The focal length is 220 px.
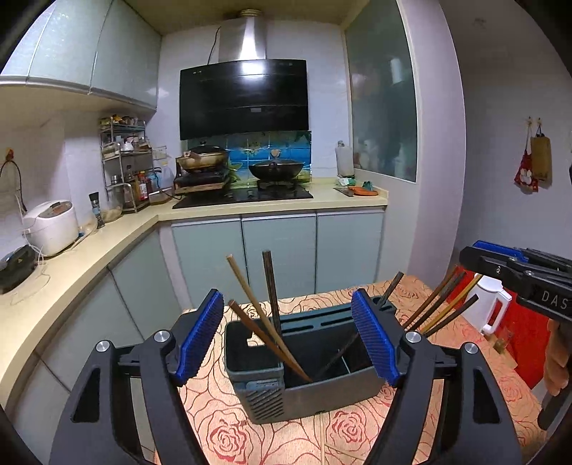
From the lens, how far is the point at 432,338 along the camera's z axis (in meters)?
0.356

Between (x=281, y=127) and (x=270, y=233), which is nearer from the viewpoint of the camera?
(x=270, y=233)

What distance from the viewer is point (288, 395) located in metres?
0.206

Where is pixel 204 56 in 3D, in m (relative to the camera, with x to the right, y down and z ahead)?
(-0.579, -1.290, 1.090)

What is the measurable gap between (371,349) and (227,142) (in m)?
1.547

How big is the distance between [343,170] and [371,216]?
510 millimetres

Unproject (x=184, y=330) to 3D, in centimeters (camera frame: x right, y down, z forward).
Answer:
(-4.0, 3.7, 7.6)

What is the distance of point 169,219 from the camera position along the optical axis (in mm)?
981

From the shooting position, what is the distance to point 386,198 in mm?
1069

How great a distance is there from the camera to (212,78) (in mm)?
1090

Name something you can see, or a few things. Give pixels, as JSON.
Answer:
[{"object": "dark utensil holder", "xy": [309, 369]}, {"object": "rose-patterned tablecloth", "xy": [357, 429]}]

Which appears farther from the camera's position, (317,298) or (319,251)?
(319,251)

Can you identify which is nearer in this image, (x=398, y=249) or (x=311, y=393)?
(x=311, y=393)

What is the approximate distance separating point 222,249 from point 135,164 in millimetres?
854

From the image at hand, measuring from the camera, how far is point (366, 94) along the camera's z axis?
1.089m

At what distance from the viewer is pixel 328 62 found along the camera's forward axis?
1225mm

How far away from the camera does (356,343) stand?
253mm

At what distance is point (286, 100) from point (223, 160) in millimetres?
565
